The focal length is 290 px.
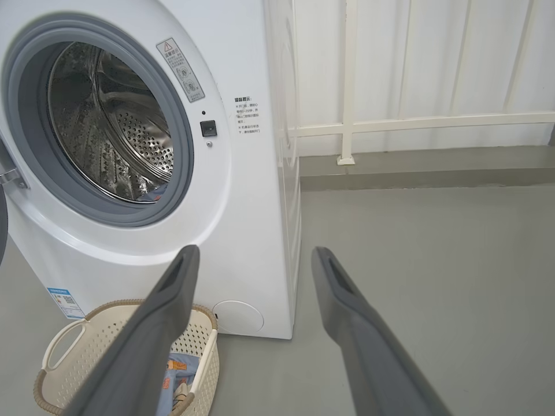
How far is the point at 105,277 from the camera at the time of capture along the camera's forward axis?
0.54 m

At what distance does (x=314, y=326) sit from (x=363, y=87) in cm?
87.6

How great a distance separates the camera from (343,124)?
1.09 m

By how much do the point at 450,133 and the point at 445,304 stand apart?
0.81 metres

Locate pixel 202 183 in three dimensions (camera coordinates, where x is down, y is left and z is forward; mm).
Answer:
(-37, 114, 425)

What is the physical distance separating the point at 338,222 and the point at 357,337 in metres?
0.90

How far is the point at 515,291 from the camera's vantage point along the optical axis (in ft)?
2.15

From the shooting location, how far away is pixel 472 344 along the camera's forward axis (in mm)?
556

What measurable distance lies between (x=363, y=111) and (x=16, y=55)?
3.456ft

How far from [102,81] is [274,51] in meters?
0.46

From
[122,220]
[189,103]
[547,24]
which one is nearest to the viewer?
[189,103]

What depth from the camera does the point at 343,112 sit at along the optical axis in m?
1.08

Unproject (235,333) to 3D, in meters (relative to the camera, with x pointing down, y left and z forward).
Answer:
(0.255, 0.087, 0.570)

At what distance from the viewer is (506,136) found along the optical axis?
1170 millimetres

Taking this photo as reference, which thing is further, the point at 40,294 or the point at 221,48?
the point at 40,294

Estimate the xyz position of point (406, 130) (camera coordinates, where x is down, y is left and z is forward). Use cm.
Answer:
(-31.2, -51.8, 120.8)

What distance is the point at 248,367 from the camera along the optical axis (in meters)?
0.54

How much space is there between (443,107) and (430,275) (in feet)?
2.24

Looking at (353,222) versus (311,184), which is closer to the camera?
(353,222)

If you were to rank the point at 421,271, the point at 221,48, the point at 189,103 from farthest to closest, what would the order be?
the point at 421,271
the point at 189,103
the point at 221,48

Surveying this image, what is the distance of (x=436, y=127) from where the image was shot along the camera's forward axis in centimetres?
110.9

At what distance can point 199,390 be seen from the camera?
38.7 cm

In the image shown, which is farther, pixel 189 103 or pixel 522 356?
pixel 522 356
